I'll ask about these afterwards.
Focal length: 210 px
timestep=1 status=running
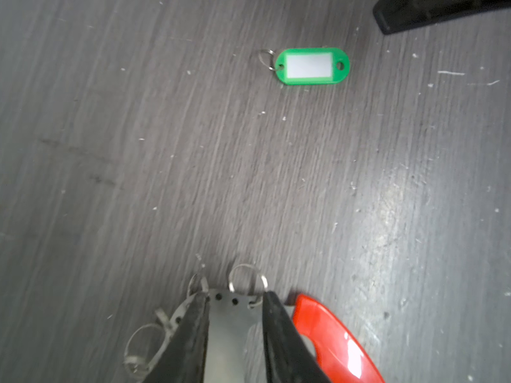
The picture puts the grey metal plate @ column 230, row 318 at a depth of 0.13 metres.
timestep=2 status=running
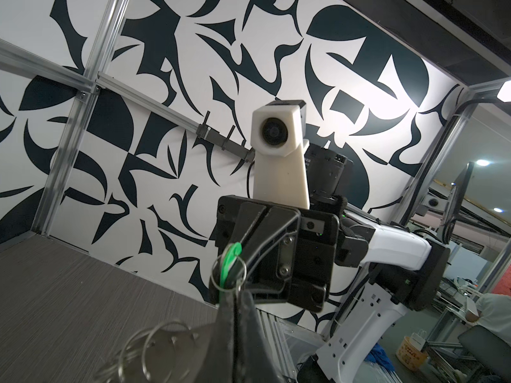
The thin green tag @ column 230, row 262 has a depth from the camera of 0.11 metres.
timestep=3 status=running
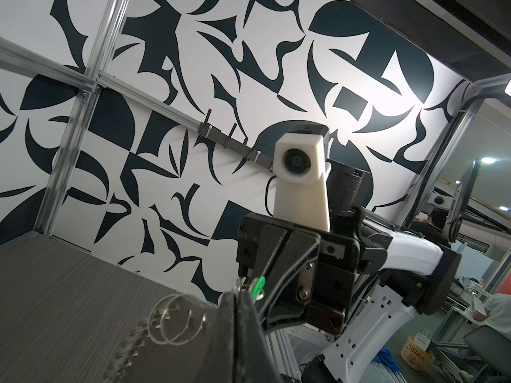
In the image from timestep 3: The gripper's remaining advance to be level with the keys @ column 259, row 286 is 0.03 metres.
